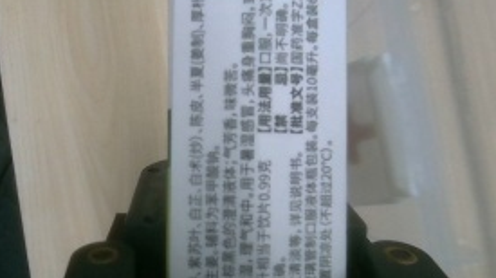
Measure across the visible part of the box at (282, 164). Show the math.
Actual size ~ 3.1 cm
Endpoints: (170, 164), (345, 164)
Apparent size = 345 - 170 = 175 px
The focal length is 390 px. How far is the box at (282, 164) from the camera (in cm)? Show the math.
Distance from the camera = focal length * actual size / apparent size = 390 * 3.1 / 175 = 6.9 cm
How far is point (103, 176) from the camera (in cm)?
26.1
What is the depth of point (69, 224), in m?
0.261
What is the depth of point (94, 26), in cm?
26.2
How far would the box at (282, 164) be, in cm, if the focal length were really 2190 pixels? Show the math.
Distance from the camera = focal length * actual size / apparent size = 2190 * 3.1 / 175 = 38.8 cm
